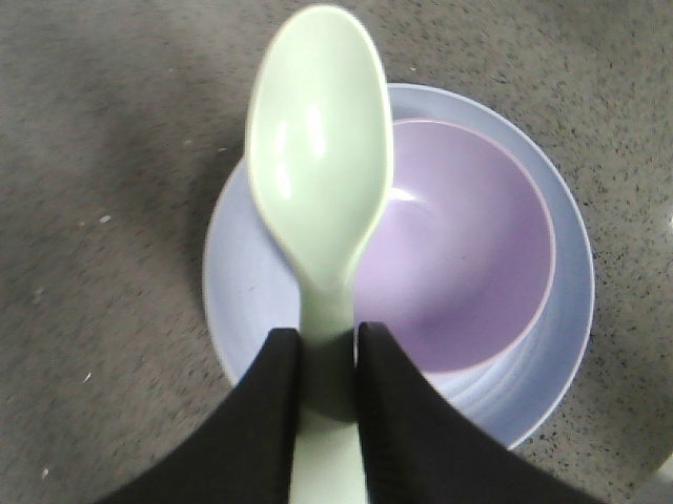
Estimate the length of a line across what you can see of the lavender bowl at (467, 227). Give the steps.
Actual size ~ 12.7 cm
Edge pixels: (431, 372), (489, 139)
Size in pixels = sqrt((489 - 431)**2 + (372 - 139)**2) = 240 px
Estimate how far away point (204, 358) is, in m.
0.304
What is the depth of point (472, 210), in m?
0.314
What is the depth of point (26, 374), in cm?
29.8
